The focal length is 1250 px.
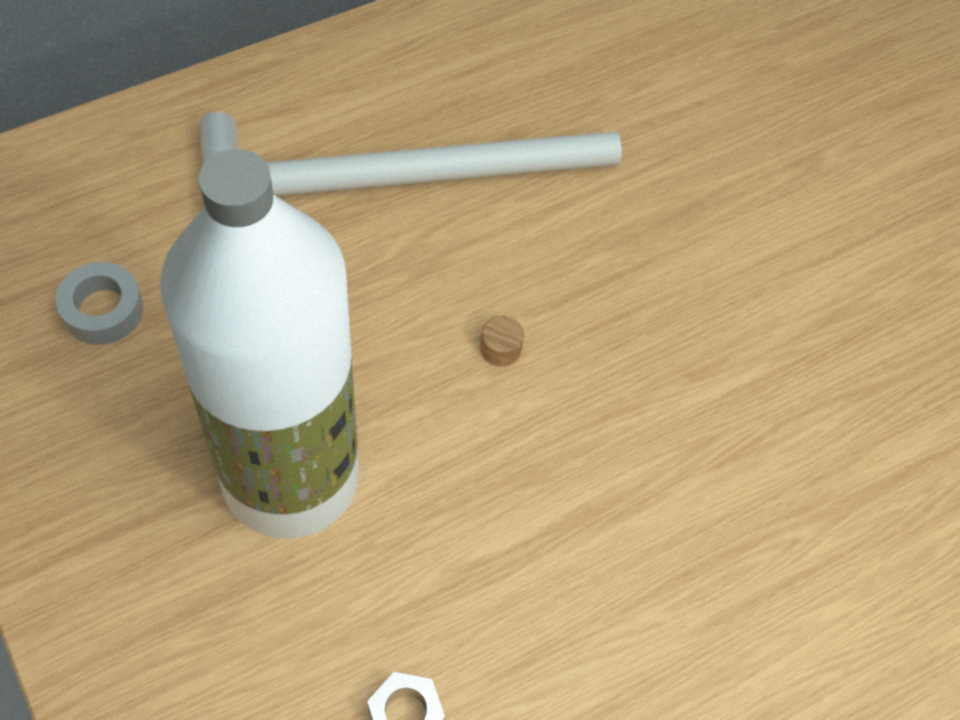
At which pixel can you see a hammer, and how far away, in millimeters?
[419, 160], 896 millimeters

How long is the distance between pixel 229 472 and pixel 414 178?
290 mm

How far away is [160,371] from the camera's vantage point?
32.67 inches

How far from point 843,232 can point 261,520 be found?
47.2 centimetres

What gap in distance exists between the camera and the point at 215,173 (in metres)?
0.528

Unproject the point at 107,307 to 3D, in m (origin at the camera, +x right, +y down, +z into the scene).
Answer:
(-0.254, -0.036, 0.851)

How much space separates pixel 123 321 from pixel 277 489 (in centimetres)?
19.5

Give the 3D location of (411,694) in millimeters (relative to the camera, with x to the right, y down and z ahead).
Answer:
(-40, 196, 731)

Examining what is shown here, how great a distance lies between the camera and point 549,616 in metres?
0.764

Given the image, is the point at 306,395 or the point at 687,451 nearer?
the point at 306,395

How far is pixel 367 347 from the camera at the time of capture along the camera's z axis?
84.8 cm

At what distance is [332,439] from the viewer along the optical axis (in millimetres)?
689

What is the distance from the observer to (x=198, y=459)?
801 mm

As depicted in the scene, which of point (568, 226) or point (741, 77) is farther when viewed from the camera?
point (741, 77)

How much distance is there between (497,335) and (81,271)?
0.284m

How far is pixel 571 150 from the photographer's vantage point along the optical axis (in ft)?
2.986

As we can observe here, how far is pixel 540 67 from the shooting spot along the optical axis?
3.211 feet
